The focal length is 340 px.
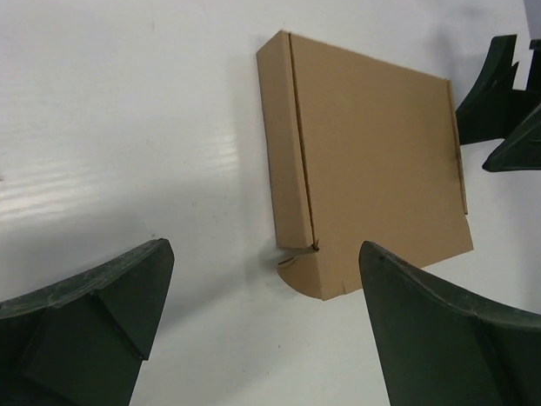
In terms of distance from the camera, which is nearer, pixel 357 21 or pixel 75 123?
pixel 75 123

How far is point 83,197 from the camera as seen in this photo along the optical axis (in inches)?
6.46

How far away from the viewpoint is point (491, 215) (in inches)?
16.61

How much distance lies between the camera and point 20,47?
155 millimetres

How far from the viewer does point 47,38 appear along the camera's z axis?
0.529 feet

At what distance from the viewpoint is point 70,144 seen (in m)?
0.163

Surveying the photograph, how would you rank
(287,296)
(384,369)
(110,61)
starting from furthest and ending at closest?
(287,296) → (110,61) → (384,369)

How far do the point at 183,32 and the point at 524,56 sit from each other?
0.588m

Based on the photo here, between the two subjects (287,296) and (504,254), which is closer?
(287,296)

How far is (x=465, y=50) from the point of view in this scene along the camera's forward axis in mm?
418

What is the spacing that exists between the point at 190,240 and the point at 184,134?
0.061m

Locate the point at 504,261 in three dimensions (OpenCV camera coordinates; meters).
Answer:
(0.307, 0.076, 0.435)

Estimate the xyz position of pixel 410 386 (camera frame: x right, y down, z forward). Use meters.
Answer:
(0.038, 0.050, 0.090)

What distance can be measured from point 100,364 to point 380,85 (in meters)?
0.249

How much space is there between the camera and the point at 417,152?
27.7 centimetres

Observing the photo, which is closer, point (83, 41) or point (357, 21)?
point (83, 41)

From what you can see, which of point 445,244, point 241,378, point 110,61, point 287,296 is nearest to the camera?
point 110,61

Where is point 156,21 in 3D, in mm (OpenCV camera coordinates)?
(-64, -102, 192)

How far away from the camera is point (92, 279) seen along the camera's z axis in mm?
95

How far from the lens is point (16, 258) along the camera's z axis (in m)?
0.147

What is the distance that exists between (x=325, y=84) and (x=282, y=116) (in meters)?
0.038

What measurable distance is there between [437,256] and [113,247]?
239mm

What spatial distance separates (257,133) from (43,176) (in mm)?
124
